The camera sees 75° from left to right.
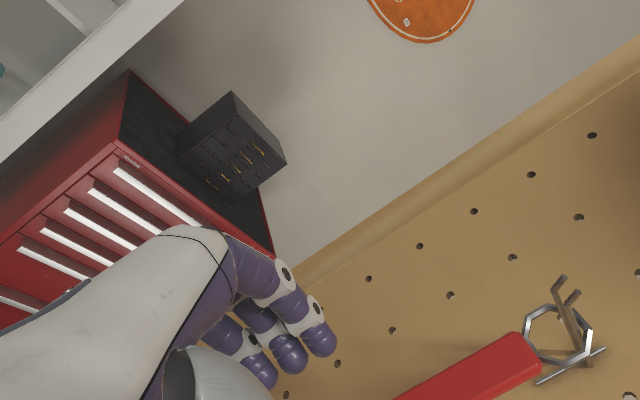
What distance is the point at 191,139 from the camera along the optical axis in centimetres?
130.6

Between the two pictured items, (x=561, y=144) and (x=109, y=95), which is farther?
(x=109, y=95)

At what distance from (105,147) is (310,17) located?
822mm

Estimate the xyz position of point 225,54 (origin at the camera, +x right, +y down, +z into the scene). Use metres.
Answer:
(-0.332, -0.510, 1.455)

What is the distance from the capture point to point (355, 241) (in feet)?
1.490

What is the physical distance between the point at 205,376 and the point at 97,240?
4.293 ft

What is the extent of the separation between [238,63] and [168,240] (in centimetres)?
147.5

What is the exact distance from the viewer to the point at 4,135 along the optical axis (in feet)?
3.445

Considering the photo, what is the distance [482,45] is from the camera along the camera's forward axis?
1.710 metres

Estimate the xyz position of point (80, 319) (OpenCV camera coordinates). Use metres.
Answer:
(-0.047, 0.024, 0.082)

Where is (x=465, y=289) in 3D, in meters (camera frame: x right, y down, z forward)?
(0.103, 0.063, 0.294)

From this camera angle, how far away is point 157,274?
103 mm

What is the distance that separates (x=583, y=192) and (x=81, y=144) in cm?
125.4

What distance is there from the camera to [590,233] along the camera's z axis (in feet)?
0.883

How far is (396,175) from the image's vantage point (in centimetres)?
204.1

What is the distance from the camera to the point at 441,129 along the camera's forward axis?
1933 mm

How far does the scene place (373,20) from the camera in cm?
152.1

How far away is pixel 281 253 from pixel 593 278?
1967 millimetres

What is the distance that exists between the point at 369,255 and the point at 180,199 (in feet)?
3.199

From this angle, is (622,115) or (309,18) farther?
(309,18)

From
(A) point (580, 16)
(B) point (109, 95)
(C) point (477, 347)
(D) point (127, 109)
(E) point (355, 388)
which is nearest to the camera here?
(C) point (477, 347)

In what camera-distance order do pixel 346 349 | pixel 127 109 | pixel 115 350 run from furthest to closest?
pixel 127 109 > pixel 346 349 > pixel 115 350
